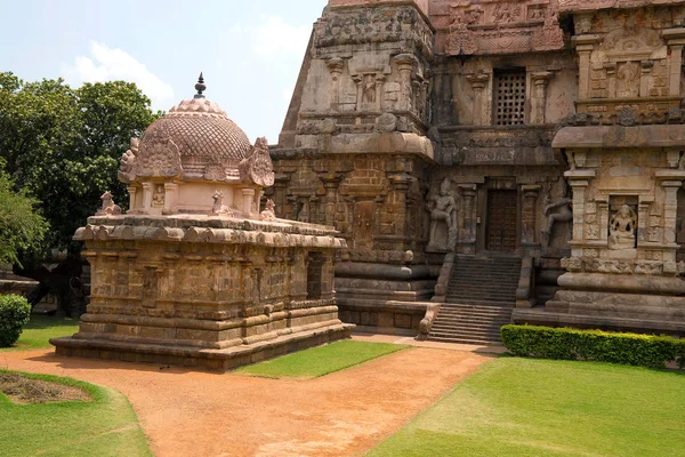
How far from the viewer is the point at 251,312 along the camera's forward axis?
15.6 m

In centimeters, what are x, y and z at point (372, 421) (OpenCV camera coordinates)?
(43, 276, 1089)

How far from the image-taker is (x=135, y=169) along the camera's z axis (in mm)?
16094

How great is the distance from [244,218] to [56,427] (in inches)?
285

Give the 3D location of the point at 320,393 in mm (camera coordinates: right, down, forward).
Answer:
(-369, 2732, 12562)

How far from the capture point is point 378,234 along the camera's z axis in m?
23.7

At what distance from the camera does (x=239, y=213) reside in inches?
639

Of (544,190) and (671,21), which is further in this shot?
(544,190)

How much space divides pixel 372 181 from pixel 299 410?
43.8 ft

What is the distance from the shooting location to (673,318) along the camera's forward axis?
62.6 ft

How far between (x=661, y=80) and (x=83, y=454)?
17.4m

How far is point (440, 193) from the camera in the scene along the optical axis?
25.7 metres

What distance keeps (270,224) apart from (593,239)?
9060mm

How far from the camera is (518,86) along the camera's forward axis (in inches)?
1023

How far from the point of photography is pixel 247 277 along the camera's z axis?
15438mm

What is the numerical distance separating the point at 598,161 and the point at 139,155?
11.9 m

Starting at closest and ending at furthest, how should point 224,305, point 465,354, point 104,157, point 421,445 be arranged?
point 421,445 → point 224,305 → point 465,354 → point 104,157

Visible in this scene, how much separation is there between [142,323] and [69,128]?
34.6ft

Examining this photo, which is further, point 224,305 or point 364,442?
point 224,305

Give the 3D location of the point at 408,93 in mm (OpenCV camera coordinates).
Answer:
(2055, -4236, 23750)

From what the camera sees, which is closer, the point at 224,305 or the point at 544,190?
the point at 224,305

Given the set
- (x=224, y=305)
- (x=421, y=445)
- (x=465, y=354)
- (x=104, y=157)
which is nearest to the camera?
(x=421, y=445)

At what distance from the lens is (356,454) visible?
360 inches
